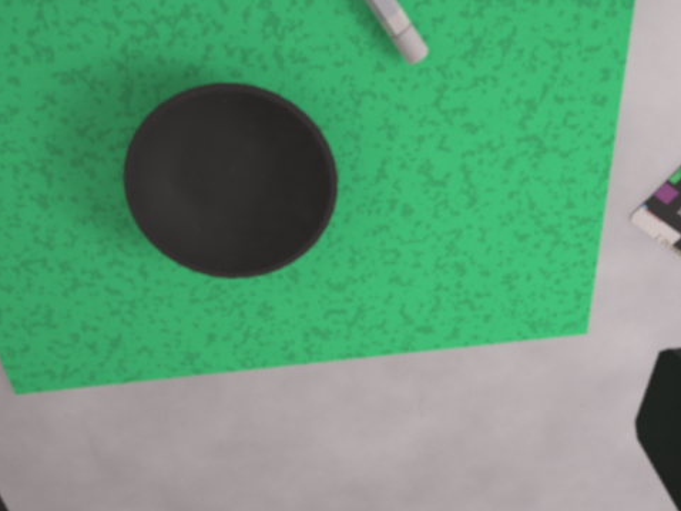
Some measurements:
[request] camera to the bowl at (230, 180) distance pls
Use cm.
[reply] About 26.0 centimeters.
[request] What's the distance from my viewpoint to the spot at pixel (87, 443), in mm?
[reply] About 342 millimeters.
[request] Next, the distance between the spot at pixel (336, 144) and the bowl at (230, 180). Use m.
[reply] About 0.050 meters.
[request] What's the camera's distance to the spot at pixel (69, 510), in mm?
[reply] About 369 millimeters.
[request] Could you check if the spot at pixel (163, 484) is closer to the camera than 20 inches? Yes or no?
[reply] Yes.
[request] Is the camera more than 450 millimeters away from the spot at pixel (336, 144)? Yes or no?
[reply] No.
